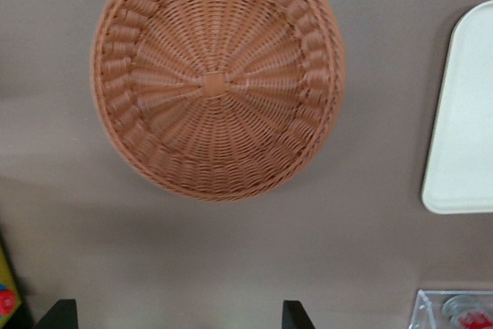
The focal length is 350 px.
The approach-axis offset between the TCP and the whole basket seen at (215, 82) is 30 cm.
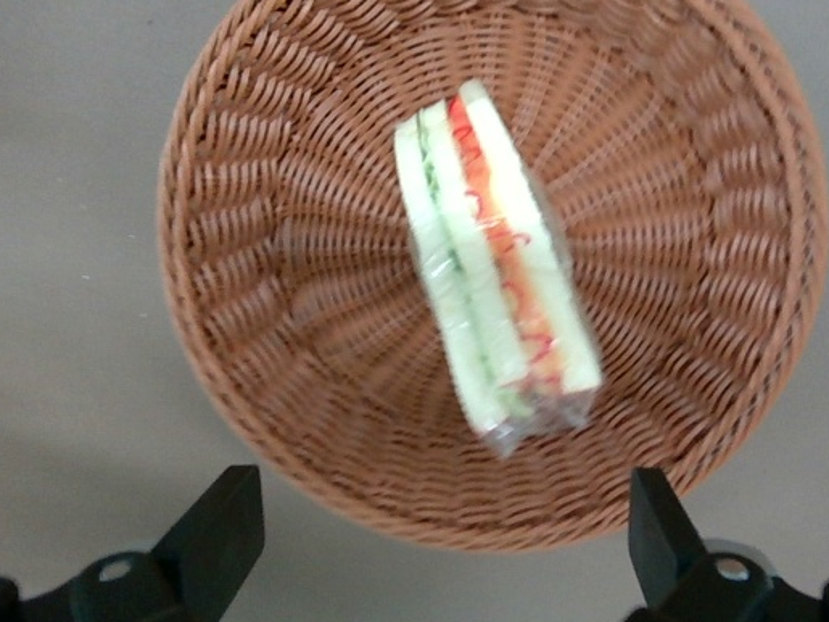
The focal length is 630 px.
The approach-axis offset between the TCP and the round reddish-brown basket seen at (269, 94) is 14 cm.
